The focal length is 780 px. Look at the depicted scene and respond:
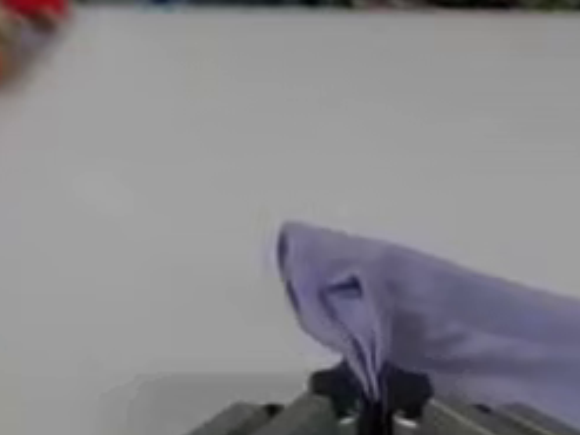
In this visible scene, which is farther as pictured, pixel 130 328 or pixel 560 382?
pixel 130 328

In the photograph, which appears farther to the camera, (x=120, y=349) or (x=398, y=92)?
(x=398, y=92)

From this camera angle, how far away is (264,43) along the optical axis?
0.588 meters

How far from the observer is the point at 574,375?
283 mm

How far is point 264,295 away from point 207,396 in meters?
0.061

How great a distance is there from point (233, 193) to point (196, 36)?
230 mm

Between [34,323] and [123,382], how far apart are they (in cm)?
5.8

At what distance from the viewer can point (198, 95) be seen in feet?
1.711

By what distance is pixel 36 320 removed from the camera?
13.52 inches

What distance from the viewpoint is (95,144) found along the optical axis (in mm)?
471

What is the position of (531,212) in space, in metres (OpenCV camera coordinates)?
(0.122, -0.003, 0.385)

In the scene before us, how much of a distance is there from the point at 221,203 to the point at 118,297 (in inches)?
3.29

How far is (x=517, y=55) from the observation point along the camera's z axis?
53.9cm

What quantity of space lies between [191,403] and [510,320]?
0.128 m

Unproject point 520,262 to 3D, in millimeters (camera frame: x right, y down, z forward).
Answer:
(106, 20, 354)

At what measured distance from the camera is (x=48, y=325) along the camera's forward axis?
0.341 meters

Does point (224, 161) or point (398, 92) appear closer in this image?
point (224, 161)

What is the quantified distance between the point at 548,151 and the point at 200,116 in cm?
21.4

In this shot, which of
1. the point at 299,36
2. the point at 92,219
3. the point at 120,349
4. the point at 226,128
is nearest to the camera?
the point at 120,349

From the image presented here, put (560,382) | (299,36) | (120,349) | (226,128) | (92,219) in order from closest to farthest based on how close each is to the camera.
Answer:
1. (560,382)
2. (120,349)
3. (92,219)
4. (226,128)
5. (299,36)

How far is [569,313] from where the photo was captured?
1.014 ft

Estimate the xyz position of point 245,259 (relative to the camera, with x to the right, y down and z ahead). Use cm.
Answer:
(-2.1, 2.0, 37.0)

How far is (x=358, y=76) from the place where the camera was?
527 millimetres
